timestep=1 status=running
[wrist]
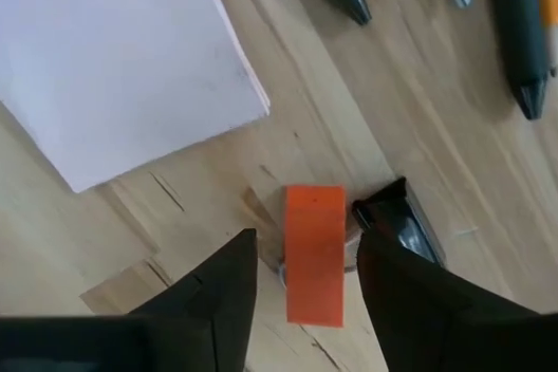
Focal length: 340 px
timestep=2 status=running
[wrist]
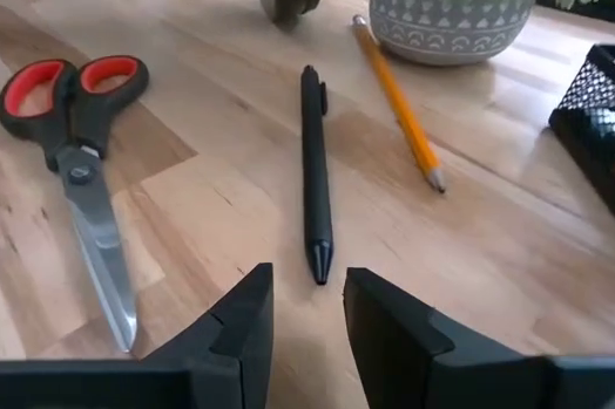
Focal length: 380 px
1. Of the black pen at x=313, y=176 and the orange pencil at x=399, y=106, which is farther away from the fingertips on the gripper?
orange pencil
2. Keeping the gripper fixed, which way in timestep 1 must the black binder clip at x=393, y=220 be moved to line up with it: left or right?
left
